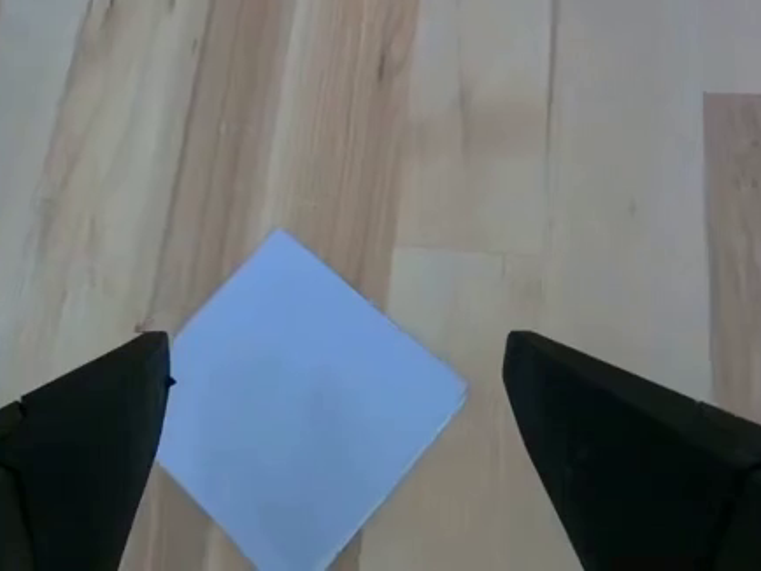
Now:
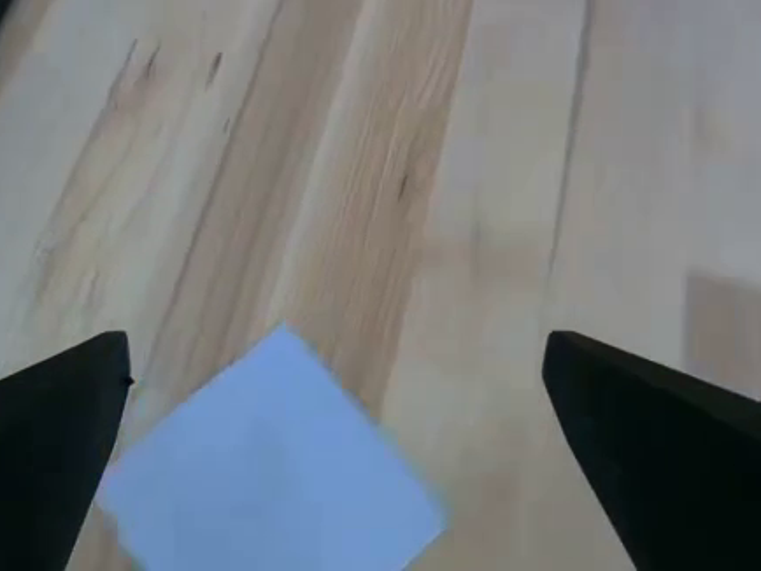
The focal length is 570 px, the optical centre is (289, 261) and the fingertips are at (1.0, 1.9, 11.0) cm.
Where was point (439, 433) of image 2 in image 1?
[447, 311]
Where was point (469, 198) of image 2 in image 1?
[453, 66]
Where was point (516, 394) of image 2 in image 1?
[521, 260]
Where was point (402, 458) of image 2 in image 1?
[412, 342]
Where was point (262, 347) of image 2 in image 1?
[260, 255]
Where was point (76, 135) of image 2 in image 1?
[53, 87]
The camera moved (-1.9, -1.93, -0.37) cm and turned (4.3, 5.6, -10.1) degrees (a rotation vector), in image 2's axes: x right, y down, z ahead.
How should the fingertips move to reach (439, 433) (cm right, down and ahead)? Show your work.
In image 1: (447, 311)
Lens distortion: small
Corrected for the turn = (447, 311) rotated by (-4.3, -5.6, 10.1) degrees = (375, 375)
Disparity in x = 375 - 439 = -64 px
Pixels from centre = 375 - 289 = 86 px
Depth = (focal length * move right - pixels from centre * move ahead) / disparity = (570 * (-1.9) - 86 * (-0.37)) / (-64) = (-1083 - (-31.82)) / (-64) = -1051.18 / (-64) = 16.4 cm
Right of the camera = (x - centre x) * depth / focal length = (439 - 289) * 16.4 / 570 = 4.3 cm
Down from the camera = (y - centre y) * depth / focal length = (433 - 261) * 16.4 / 570 = 4.9 cm
Offset = (right, down, depth) - fingertips = (4.3, 4.9, 16.4) - (1.0, 1.9, 11.0) = (3.3, 3.0, 5.4) cm
Between the fingers? no
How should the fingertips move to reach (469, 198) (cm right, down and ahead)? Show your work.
In image 1: (453, 66)
Lens distortion: small
Corrected for the turn = (453, 66) rotated by (-4.3, -5.6, 10.1) degrees = (418, 142)
Disparity in y = 142 - 198 = -56 px
Pixels from centre = 142 - 261 = -119 px
Depth = (focal length * move down - pixels from centre * move ahead) / disparity = (570 * (-1.93) - (-119) * (-0.37)) / (-56) = (-1100.1 - 44.03) / (-56) = -1144.13 / (-56) = 20.4 cm
Right of the camera = (x - centre x) * depth / focal length = (469 - 289) * 20.4 / 570 = 6.4 cm
Down from the camera = (y - centre y) * depth / focal length = (198 - 261) * 20.4 / 570 = -2.3 cm
Offset = (right, down, depth) - fingertips = (6.4, -2.3, 20.4) - (1.0, 1.9, 11.0) = (5.4, -4.2, 9.4) cm
Between the fingers? no
